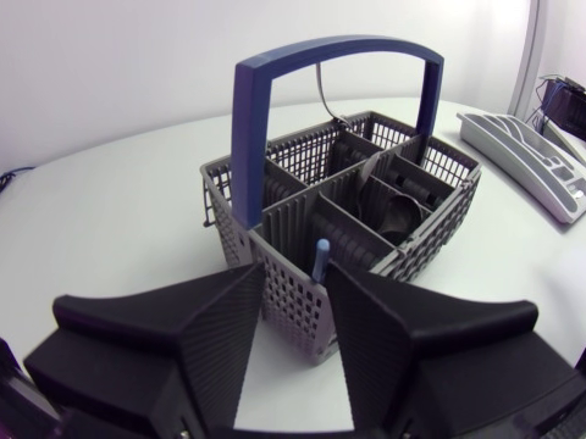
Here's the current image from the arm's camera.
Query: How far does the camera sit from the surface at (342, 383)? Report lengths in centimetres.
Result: 19.4
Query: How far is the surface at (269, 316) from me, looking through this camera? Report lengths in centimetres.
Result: 21.7
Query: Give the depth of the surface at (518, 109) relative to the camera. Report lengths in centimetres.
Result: 69.8
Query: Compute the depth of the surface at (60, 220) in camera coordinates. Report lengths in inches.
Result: 12.5
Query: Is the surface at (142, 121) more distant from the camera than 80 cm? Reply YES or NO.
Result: NO
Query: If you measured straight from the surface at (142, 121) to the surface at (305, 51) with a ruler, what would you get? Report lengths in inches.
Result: 21.7
